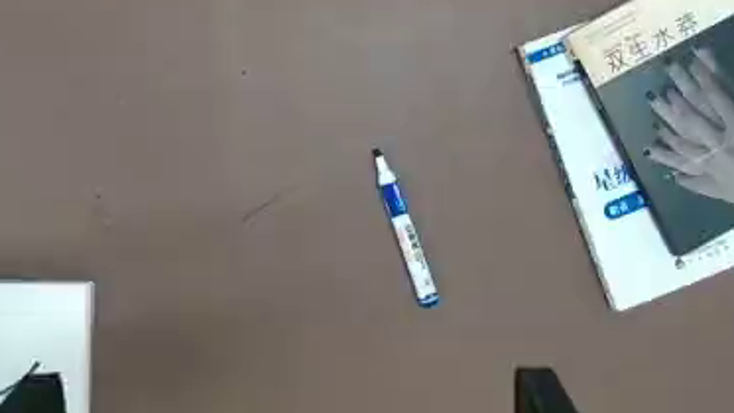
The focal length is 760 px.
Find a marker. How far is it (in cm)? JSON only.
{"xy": [390, 193], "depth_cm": 62.7}
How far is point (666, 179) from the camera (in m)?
0.625
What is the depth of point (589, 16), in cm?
65.2
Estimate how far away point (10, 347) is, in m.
0.605
